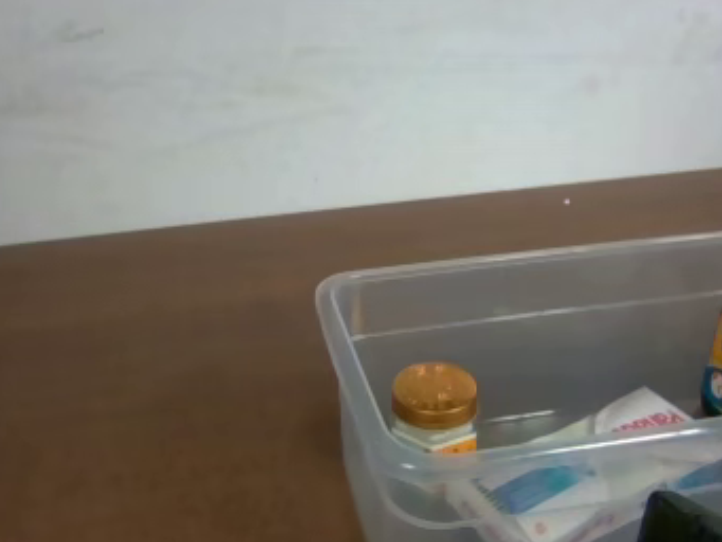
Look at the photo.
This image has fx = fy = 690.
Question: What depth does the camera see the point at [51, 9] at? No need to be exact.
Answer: approximately 20 inches

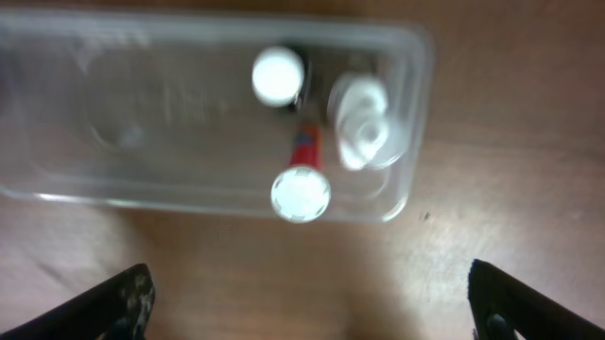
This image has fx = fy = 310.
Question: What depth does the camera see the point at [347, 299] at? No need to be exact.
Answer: approximately 15 inches

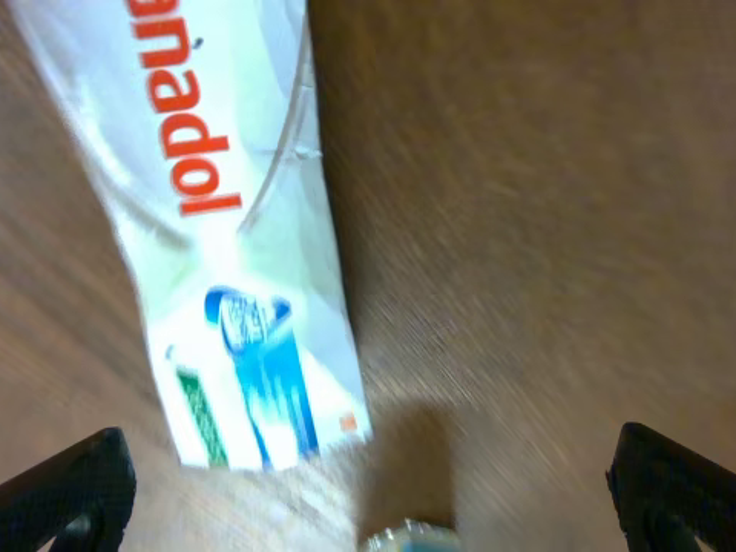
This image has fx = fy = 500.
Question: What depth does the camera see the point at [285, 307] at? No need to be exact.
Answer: approximately 4 inches

